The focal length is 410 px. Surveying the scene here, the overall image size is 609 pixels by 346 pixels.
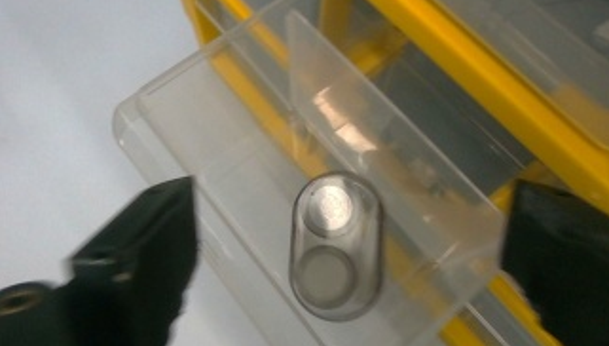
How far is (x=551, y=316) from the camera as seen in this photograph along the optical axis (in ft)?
0.248

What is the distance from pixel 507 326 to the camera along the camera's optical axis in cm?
20.9

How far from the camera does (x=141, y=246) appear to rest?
0.068m

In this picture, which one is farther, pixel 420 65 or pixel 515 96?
pixel 420 65

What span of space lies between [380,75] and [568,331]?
7.85 inches

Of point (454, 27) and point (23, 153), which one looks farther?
point (23, 153)

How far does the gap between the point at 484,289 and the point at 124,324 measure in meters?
0.195

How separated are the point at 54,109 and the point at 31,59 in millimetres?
60

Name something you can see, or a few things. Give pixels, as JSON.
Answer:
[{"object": "small clear capsule", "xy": [334, 246]}, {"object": "clear drawer", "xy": [219, 160]}]

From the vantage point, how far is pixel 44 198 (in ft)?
1.082

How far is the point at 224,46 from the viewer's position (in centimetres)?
14.9

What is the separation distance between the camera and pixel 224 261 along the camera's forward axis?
12.8 cm

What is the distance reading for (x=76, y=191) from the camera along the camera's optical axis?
1.091 feet

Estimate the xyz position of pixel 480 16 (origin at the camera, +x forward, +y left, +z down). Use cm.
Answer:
(12.7, -5.4, -4.8)

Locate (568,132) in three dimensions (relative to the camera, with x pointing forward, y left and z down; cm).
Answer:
(11.8, -7.6, -1.2)

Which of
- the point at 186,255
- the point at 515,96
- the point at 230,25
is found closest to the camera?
the point at 186,255

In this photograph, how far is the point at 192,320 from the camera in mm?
298

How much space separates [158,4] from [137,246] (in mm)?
395
